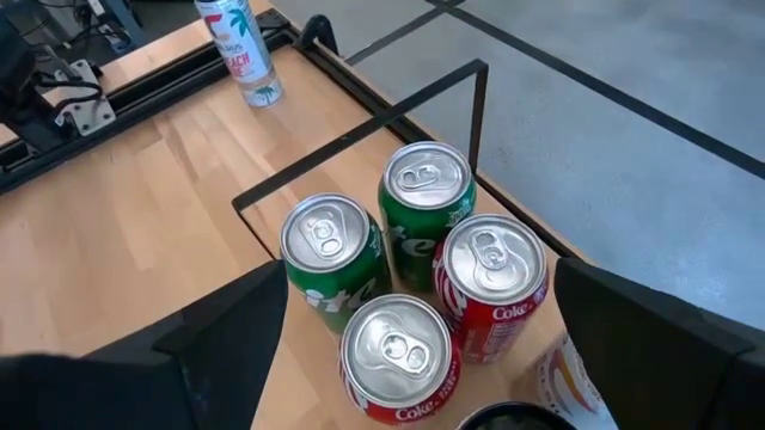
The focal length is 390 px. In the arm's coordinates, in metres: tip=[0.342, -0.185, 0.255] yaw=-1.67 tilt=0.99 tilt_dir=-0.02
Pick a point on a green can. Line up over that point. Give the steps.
Green can: pixel (332, 251)
Going straight down, the gripper lands at: (428, 365)
Error right in the image ≈ -0.051 m
Error up in the image ≈ 0.063 m
Image right, in the arm's axes = (cos(yaw), sin(yaw)) = (cos(-1.67), sin(-1.67)) = (-0.099, -0.995)
Image up, in the arm's axes = (-sin(yaw), cos(yaw)) = (0.995, -0.099)
Move = error right × image right + error up × image up = -0.051 × (-0.099, -0.995) + 0.063 × (0.995, -0.099) = (0.068, 0.045) m
Goal = tip + move = (0.342, -0.185) + (0.068, 0.045) = (0.410, -0.140) m
Length of the move = √(0.068² + 0.045²) = 0.082 m
Lined up already (within 0.02 m)? 0.082 ≥ 0.02, so no
